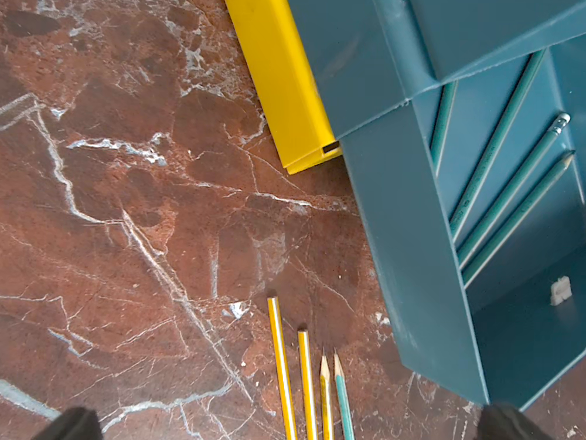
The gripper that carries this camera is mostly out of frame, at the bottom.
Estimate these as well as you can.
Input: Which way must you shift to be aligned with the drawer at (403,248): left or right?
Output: Right
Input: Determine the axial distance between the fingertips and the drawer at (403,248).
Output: About 9.3 centimeters
